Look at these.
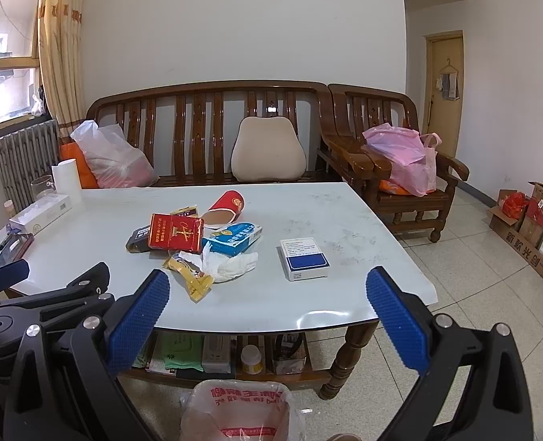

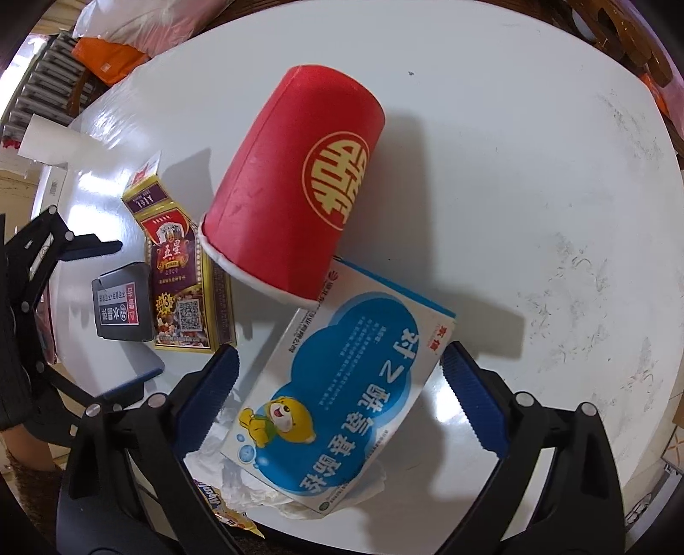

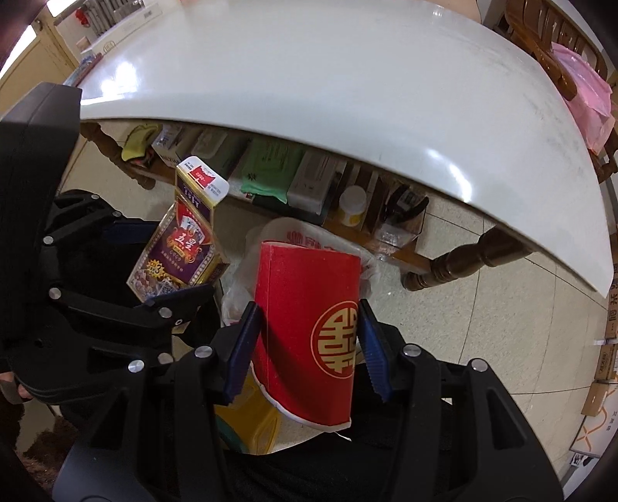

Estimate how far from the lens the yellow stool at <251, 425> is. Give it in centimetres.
34 centimetres
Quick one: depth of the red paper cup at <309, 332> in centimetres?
10 centimetres
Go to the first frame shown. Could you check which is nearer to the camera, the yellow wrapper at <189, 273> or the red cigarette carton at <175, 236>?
the yellow wrapper
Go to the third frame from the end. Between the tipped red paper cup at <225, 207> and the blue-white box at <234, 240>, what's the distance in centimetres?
10 centimetres
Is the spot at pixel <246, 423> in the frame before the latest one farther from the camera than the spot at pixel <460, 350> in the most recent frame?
no
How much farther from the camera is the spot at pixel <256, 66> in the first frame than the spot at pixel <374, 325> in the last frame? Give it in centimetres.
123 centimetres
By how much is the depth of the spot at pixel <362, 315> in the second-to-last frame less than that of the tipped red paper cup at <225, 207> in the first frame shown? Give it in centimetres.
36 centimetres
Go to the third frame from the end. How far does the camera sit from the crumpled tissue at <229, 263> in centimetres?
34 centimetres
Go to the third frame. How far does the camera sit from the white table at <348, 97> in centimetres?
12 centimetres
